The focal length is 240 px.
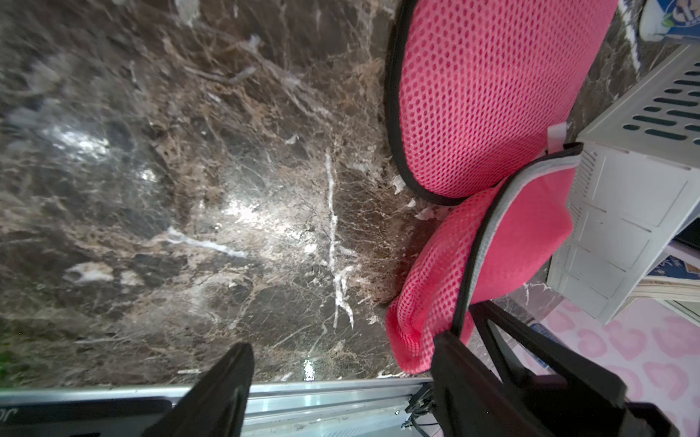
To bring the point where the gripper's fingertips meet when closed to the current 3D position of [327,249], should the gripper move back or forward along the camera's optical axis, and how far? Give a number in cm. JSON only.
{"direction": "forward", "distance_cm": 7.5}

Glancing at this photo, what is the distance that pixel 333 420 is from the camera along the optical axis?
32.7 cm

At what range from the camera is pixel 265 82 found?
0.347 feet

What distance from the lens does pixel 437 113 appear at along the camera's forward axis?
0.457ft

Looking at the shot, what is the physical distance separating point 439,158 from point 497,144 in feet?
0.14

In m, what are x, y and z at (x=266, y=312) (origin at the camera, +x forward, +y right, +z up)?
(0.176, -0.054, -0.063)

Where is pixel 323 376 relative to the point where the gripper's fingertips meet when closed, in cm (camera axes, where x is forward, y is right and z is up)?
(16.6, -2.0, -10.8)

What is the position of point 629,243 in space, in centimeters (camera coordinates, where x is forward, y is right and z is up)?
(26.4, 31.1, -2.6)

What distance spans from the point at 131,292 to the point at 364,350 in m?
0.22

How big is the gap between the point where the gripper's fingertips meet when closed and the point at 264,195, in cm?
8.3

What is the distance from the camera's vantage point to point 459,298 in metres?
0.15

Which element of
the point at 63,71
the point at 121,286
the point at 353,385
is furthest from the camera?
the point at 353,385

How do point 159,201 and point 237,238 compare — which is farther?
point 237,238

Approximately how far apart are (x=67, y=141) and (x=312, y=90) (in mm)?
95

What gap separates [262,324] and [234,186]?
0.11 meters

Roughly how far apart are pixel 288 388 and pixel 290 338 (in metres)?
0.08

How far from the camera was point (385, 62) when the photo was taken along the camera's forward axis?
12.4 centimetres

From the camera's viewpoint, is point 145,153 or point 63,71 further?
point 145,153

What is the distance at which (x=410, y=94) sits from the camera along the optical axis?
131 mm

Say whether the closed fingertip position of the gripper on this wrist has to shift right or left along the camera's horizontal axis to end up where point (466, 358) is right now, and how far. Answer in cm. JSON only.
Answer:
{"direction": "right", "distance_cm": 4.2}

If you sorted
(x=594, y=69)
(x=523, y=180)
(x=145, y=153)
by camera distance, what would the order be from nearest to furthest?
(x=145, y=153), (x=523, y=180), (x=594, y=69)

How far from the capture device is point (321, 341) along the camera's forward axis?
22.5 centimetres

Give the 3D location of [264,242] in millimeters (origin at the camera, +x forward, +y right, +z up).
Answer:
(146, -46, -14)

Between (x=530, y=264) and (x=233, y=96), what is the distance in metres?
0.22

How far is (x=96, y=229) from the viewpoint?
0.347 ft

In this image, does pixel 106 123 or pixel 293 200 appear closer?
pixel 106 123

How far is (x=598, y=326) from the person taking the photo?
2.006 ft
